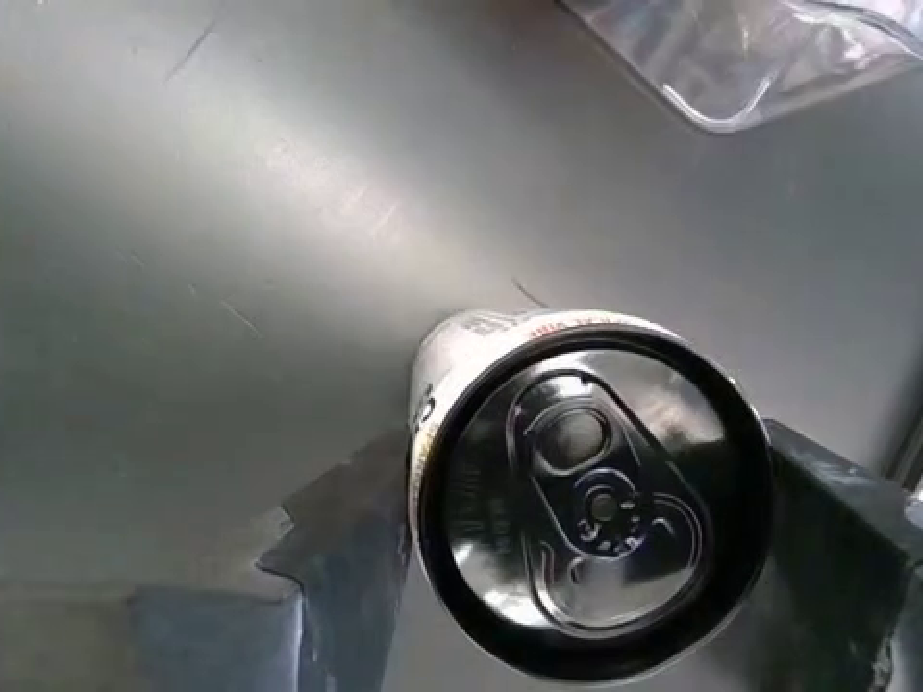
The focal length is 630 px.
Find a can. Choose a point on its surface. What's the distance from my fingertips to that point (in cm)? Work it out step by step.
Where the fingertips would meet: pixel (567, 458), depth ≈ 10.9 cm
Can: pixel (593, 481), depth ≈ 9.5 cm
Ahead = object depth - fingertip depth = 9.5 - 10.9 = -1.4 cm
Right of the fingertips ≈ 0.3 cm
Down from the fingertips ≈ 0.1 cm
Straight-line distance = √(ahead² + right² + down²) = √((-1.4)² + 0.3² + 0.1²) = 1.4 cm
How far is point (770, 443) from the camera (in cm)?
9.4
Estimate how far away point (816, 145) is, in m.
0.279
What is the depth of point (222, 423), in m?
0.221
